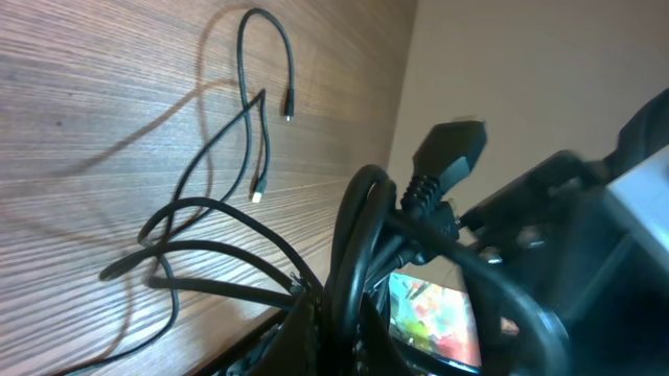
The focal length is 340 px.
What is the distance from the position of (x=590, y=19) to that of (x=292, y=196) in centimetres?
76.8

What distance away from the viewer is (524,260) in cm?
14.0

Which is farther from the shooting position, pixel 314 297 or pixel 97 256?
pixel 97 256

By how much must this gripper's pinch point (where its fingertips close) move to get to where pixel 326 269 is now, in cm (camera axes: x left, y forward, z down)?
(1.8, 64.0, 14.1)

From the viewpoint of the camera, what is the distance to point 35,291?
250 millimetres

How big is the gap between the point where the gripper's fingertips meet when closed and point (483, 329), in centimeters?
6.0

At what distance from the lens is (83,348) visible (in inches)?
11.53

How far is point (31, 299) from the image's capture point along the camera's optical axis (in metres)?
0.250

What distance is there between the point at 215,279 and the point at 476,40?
32.12 inches

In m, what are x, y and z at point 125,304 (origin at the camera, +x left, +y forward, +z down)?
(0.200, 0.321, 0.110)

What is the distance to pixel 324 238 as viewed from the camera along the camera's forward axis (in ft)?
2.277

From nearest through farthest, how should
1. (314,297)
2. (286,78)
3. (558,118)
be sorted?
(314,297)
(286,78)
(558,118)

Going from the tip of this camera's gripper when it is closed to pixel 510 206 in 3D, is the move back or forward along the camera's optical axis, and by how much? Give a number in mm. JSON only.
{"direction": "forward", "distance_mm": 65}

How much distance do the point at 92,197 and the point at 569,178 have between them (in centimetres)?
32.3

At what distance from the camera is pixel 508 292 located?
4.12 inches

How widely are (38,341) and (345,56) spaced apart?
0.546 m

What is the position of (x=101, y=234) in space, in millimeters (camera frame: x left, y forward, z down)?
(198, 285, 38)

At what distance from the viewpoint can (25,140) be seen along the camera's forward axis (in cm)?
22.5

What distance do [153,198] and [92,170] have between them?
0.063 metres

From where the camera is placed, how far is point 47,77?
228mm

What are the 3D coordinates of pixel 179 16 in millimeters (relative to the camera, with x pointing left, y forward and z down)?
(140, 302, -156)

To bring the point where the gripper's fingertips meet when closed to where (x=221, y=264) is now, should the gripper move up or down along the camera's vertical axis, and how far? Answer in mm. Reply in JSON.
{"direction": "down", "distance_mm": 62}

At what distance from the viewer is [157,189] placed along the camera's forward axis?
324 mm

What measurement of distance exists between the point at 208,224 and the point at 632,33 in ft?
3.020

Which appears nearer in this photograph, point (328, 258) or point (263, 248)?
point (263, 248)

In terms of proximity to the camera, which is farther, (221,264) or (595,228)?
(221,264)

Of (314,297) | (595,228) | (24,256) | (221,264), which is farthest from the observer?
(221,264)
